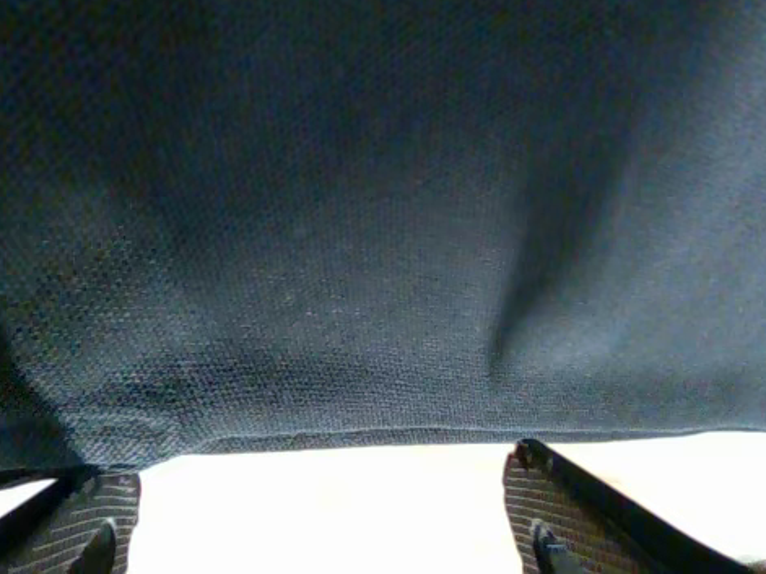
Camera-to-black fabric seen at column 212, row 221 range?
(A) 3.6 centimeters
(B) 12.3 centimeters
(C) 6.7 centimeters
C

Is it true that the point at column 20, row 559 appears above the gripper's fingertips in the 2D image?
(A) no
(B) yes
A

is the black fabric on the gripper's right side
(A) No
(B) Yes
A

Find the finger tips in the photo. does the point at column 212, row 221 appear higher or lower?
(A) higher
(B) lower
A

